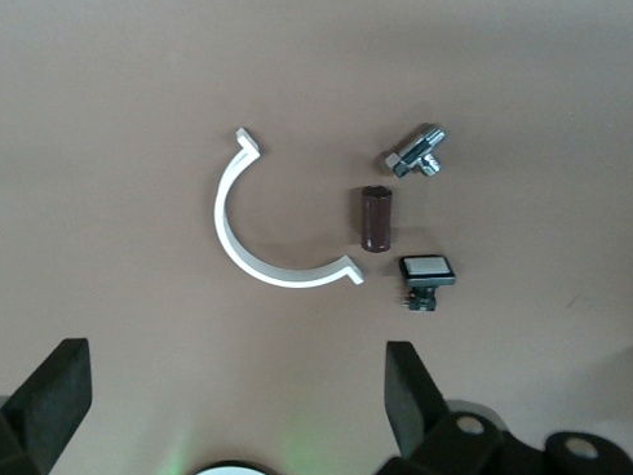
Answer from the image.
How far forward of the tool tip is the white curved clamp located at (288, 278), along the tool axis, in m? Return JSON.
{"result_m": 0.354}
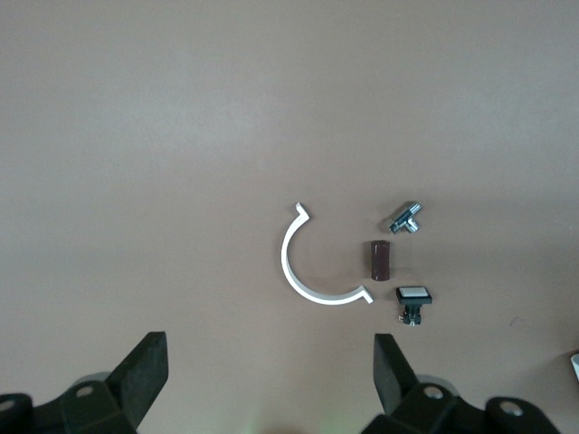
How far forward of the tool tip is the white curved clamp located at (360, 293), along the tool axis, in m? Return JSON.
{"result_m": 0.401}
